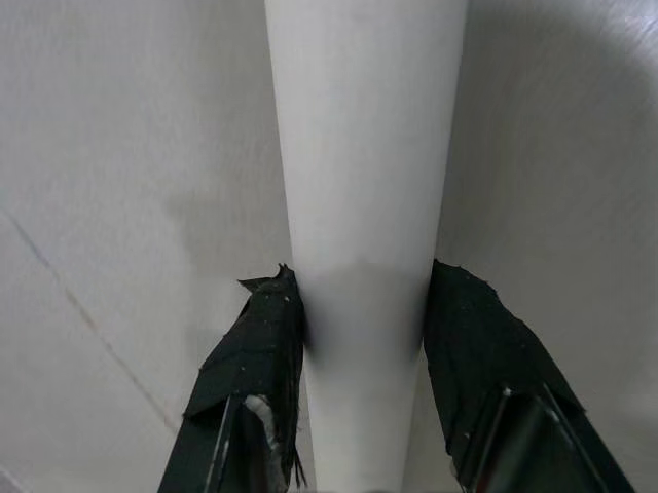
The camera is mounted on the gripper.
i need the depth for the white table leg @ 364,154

6.6 cm, roughly.

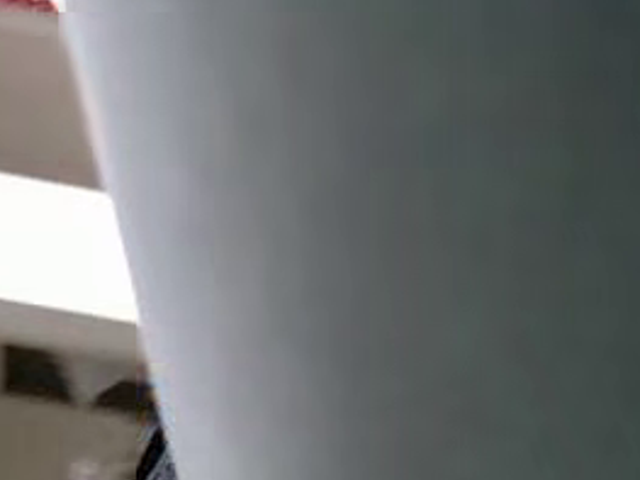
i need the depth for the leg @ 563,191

8.2 cm, roughly.

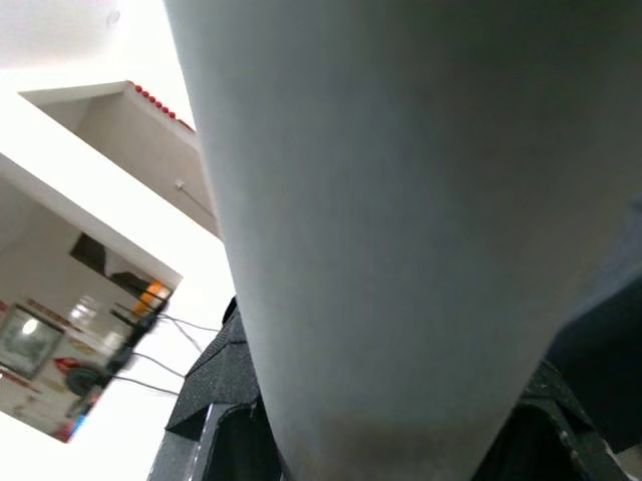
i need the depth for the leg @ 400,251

5.6 cm, roughly.

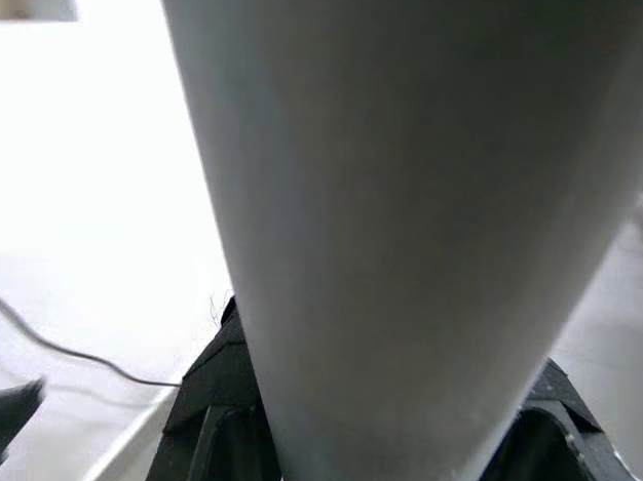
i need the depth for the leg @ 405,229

5.3 cm, roughly.

